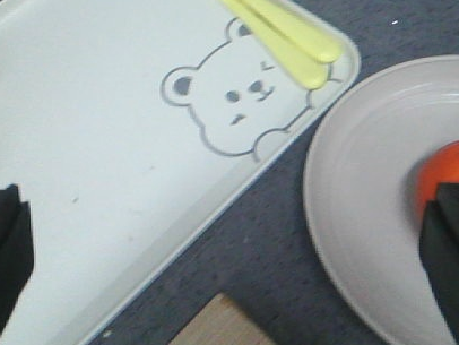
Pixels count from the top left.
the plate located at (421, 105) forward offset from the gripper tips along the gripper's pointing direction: 0.238m
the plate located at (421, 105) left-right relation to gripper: right
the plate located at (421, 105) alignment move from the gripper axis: 0.131m right and 0.062m down
